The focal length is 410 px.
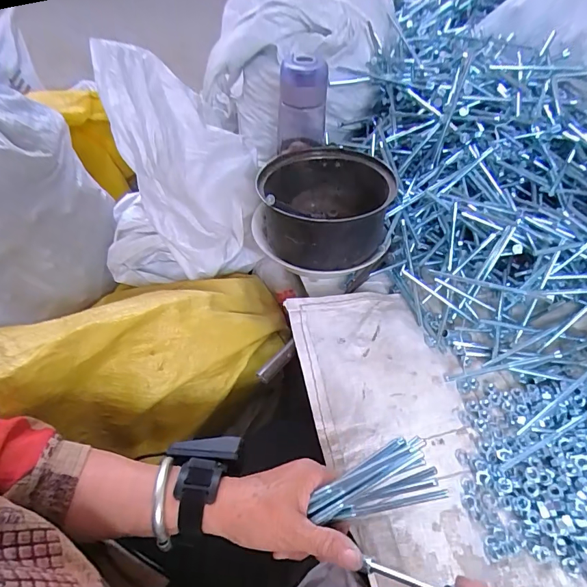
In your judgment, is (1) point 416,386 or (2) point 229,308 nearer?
(1) point 416,386

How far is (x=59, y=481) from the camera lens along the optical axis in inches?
12.52

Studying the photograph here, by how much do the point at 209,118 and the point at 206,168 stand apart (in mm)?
68

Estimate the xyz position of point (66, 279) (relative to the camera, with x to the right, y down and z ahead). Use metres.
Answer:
(-0.288, -0.018, 0.518)

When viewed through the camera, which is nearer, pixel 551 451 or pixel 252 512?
pixel 252 512

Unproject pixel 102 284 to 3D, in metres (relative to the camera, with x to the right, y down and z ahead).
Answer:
(-0.260, -0.012, 0.554)

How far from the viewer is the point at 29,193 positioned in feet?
1.50

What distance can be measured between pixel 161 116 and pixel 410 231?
35.5cm

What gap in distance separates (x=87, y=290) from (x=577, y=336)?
0.63m

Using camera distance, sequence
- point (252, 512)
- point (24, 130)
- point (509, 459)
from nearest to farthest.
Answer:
1. point (252, 512)
2. point (509, 459)
3. point (24, 130)

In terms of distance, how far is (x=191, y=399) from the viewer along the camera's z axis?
49.3cm

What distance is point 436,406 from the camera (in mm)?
444

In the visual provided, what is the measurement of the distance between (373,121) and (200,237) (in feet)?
1.05

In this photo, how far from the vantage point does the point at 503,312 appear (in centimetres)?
52.6

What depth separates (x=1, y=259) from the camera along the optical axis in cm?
45.8

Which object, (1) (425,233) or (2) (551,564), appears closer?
(2) (551,564)

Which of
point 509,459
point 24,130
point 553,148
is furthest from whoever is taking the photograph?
point 553,148

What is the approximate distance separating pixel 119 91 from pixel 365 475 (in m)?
0.49

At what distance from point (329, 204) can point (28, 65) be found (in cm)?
86.3

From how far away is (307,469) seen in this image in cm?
35.0

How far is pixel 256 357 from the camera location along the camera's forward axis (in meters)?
0.56

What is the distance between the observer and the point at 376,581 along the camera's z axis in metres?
0.36

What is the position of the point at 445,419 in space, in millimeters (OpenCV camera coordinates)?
(163, 135, 436)
